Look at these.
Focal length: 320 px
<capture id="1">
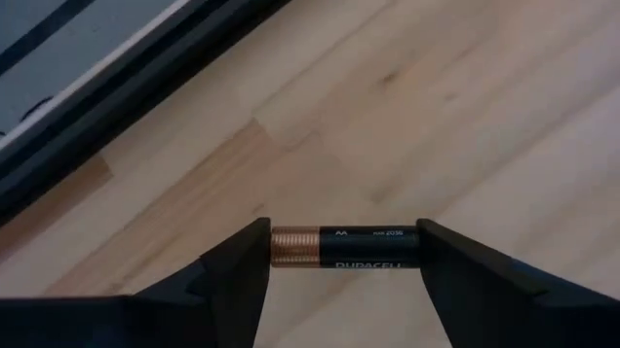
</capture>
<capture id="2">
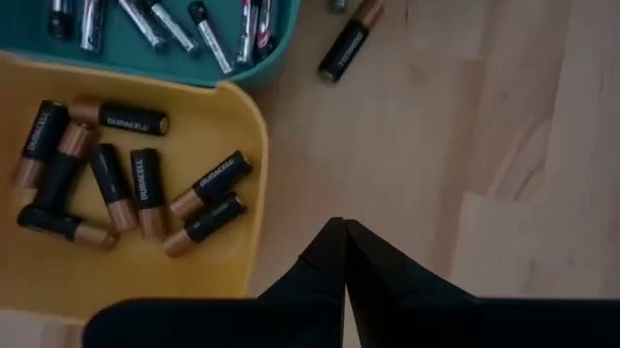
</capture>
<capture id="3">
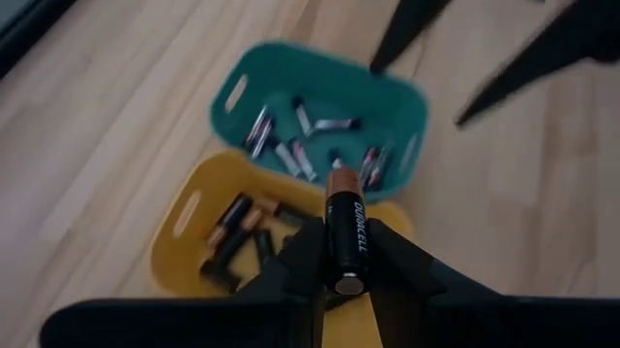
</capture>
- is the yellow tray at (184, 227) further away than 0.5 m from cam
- No.
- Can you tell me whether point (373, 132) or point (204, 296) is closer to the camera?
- Point (204, 296).
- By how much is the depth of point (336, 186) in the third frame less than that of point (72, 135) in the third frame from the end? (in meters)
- 0.039 m.
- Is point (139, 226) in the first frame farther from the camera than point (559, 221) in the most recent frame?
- No.
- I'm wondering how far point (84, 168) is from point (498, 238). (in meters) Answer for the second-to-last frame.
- 0.248 m.
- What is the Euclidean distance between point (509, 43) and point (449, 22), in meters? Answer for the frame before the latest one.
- 0.040 m.
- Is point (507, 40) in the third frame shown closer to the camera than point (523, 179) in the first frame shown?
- No.
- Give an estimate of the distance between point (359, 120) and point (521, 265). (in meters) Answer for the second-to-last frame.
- 0.134 m.
